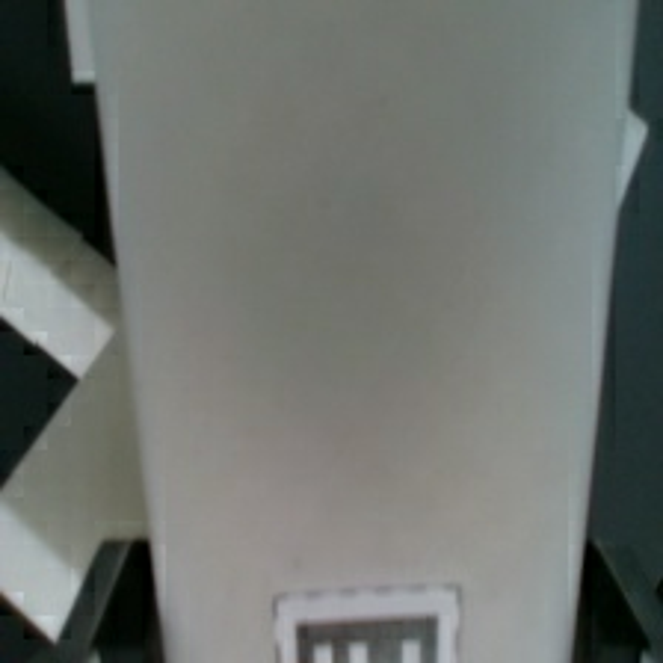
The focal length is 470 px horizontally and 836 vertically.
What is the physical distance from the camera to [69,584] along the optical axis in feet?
0.37

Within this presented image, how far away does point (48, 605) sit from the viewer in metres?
0.11

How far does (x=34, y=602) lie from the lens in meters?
0.11

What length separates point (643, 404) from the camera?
0.837ft

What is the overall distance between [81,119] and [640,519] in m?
0.32

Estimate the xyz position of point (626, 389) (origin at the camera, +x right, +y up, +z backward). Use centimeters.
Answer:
(15.6, -1.9, -25.3)

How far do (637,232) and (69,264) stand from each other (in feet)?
0.89

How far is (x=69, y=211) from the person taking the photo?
0.714 feet

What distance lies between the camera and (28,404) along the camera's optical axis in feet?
0.73

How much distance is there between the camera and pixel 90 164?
21.5 cm

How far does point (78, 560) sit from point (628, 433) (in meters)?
0.27

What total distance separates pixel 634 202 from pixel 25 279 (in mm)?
284

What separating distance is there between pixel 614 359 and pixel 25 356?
0.966 ft

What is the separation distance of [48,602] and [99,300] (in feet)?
0.35

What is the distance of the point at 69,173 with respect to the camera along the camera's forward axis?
0.705 feet

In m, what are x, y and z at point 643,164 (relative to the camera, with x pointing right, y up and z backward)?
(0.151, 0.045, -0.230)

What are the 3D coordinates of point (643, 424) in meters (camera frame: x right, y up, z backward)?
(0.169, -0.030, -0.257)

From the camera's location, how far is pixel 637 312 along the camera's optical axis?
9.65 inches
